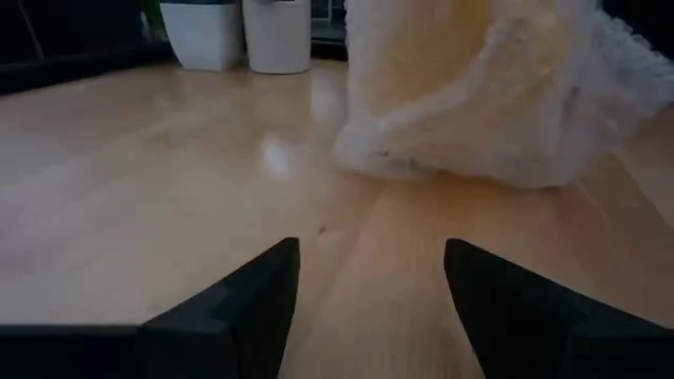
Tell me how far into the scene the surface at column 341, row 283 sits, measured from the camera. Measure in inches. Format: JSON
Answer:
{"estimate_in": 4.8}
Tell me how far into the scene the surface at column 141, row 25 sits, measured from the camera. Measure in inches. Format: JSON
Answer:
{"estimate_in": 16.9}
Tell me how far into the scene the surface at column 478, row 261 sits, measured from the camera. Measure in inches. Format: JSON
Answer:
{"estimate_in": 3.4}
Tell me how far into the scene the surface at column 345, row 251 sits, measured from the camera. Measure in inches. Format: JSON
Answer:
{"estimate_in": 5.4}
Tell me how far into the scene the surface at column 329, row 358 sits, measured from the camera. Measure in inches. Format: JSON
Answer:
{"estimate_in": 3.8}
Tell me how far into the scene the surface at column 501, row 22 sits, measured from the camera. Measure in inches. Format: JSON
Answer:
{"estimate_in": 5.2}
